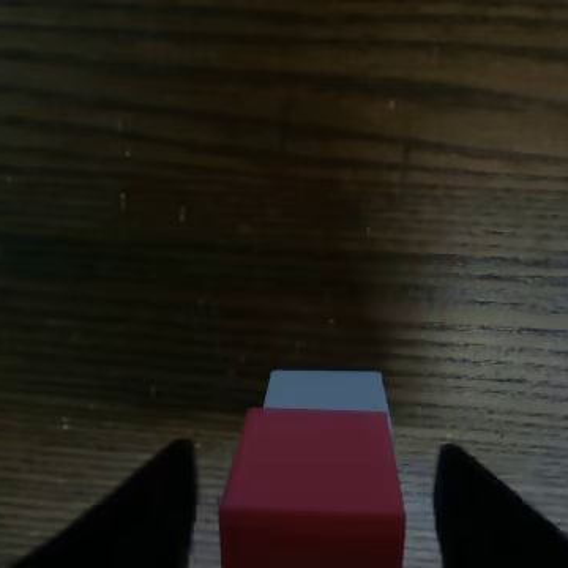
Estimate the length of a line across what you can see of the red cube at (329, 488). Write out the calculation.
Real size: about 2.5 cm
Edges: (226, 488), (399, 488)
Size in pixels = 399 - 226 = 173 px
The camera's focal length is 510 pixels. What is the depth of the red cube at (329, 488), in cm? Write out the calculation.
Depth = focal length * real size / size in pixels = 510 * 2.5 / 173 = 7.4 cm
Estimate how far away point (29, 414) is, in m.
0.125
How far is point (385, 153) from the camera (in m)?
0.106
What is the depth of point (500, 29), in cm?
9.9
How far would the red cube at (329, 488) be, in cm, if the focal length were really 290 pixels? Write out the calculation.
Depth = focal length * real size / size in pixels = 290 * 2.5 / 173 = 4.2 cm
